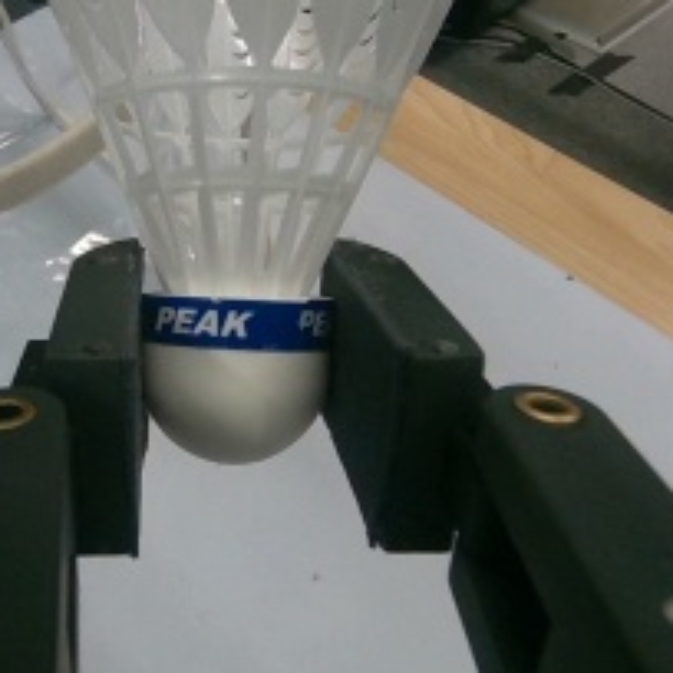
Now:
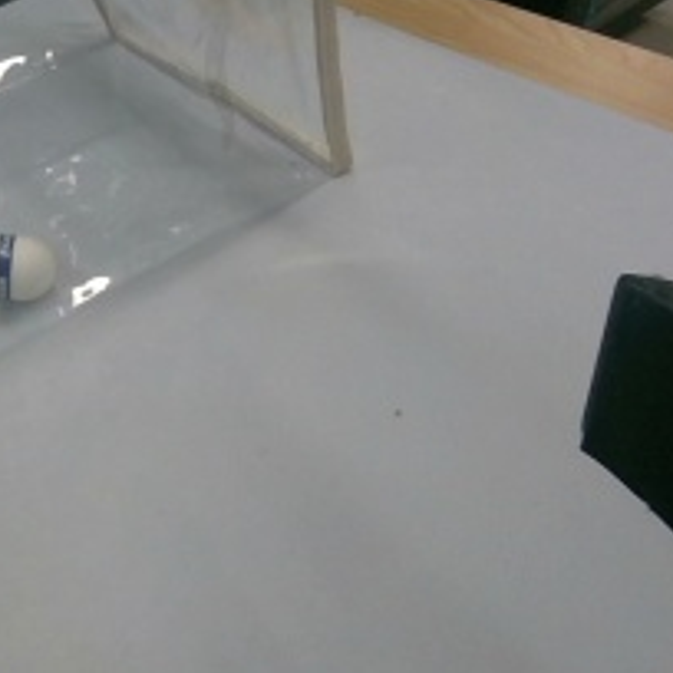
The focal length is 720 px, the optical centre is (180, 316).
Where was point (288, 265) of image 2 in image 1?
hidden
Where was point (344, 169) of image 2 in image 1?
hidden
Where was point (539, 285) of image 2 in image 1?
hidden
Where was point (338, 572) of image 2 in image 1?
out of view
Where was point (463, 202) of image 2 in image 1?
hidden
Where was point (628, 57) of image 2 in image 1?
[531, 154]
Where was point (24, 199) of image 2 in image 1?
out of view
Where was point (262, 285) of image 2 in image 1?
hidden
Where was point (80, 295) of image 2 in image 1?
hidden
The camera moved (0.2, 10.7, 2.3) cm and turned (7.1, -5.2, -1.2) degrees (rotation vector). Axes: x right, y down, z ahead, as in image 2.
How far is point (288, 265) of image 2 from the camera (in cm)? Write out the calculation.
In image 1: hidden, so can't triangulate
Depth by eye ≈ 29.6 cm
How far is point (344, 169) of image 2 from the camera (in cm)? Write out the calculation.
In image 1: hidden, so can't triangulate
Depth by eye ≈ 33.0 cm
